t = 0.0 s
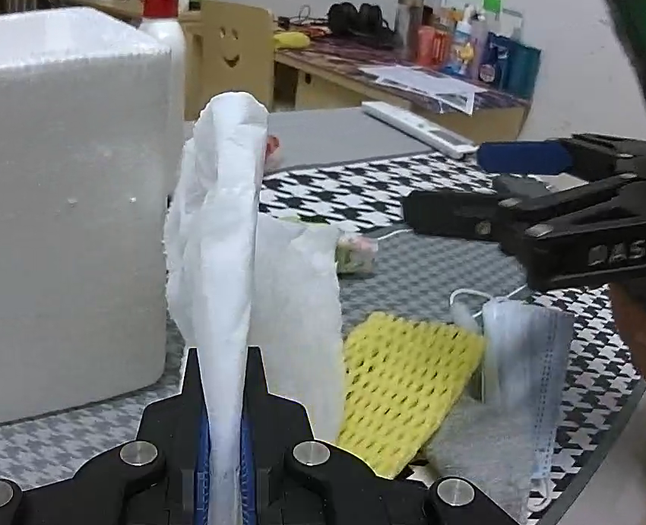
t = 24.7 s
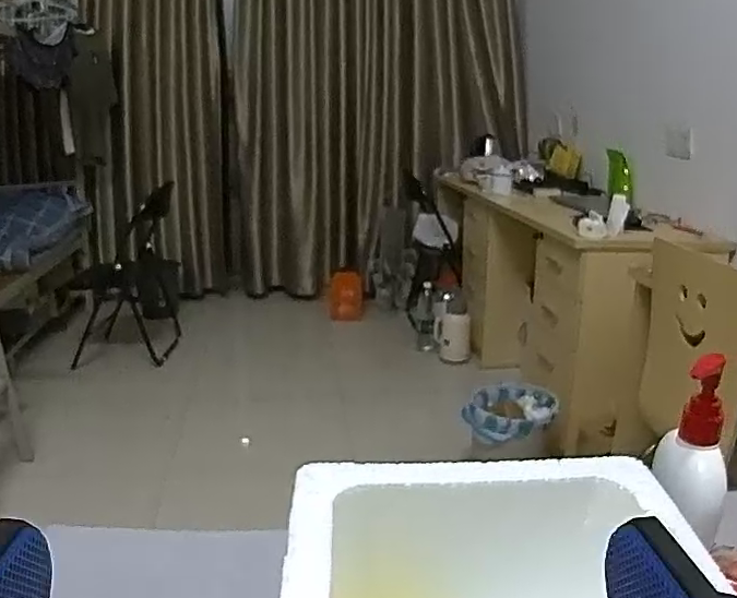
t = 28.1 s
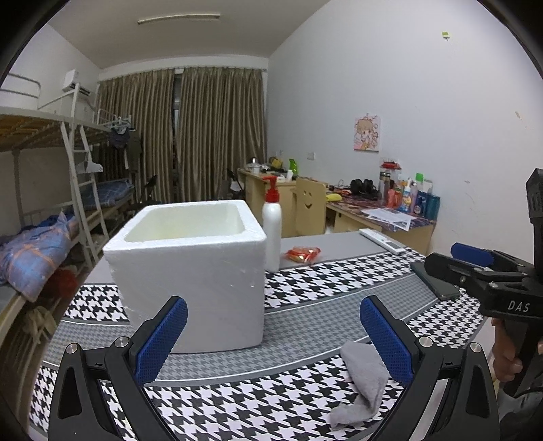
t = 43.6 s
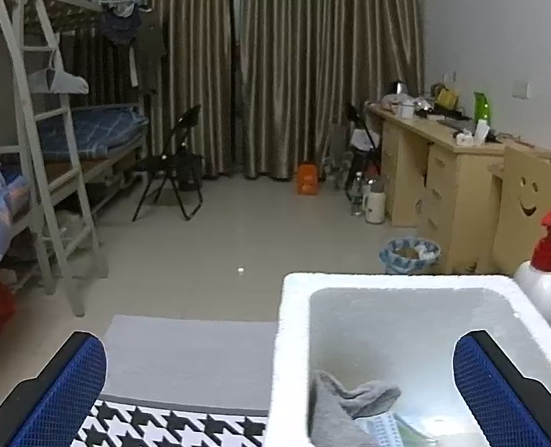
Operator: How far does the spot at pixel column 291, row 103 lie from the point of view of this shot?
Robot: 361.5 centimetres.
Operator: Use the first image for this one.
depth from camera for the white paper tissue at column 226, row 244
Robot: 11.1 centimetres.
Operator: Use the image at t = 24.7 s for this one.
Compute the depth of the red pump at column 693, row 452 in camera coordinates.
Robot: 35.9 centimetres.
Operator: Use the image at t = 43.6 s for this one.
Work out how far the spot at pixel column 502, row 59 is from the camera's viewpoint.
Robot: 212.9 centimetres.
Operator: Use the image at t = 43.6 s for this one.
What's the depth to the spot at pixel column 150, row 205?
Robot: 315.9 centimetres.
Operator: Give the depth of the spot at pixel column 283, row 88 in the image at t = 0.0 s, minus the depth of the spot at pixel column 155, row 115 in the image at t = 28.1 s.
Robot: -162.5 centimetres.
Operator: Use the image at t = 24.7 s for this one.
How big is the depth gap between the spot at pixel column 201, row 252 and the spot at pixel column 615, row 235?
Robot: 190.0 centimetres.
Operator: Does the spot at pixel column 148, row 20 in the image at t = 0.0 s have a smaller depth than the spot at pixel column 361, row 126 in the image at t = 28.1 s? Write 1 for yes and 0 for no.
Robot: 1
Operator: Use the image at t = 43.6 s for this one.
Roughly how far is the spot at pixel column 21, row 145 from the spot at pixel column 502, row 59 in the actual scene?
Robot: 263.0 centimetres.
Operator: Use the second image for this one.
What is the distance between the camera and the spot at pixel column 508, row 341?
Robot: 277.7 centimetres.
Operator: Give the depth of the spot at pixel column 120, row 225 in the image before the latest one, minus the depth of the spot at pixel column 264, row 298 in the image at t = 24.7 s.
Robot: -116.5 centimetres.
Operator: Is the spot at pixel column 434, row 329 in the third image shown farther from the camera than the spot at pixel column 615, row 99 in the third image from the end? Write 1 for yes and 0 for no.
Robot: 0
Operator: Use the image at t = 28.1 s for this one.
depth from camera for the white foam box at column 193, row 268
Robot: 18.9 centimetres.
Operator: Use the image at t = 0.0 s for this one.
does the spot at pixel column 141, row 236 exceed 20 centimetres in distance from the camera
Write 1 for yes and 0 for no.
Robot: 0
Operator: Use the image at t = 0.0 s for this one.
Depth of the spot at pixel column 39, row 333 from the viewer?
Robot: 15.7 centimetres.
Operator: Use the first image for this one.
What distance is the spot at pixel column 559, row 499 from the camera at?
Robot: 20.0 centimetres.
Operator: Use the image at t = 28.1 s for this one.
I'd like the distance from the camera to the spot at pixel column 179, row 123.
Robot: 301.4 centimetres.
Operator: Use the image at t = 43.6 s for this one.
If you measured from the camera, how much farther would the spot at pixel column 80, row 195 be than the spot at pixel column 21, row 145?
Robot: 32.6 centimetres.
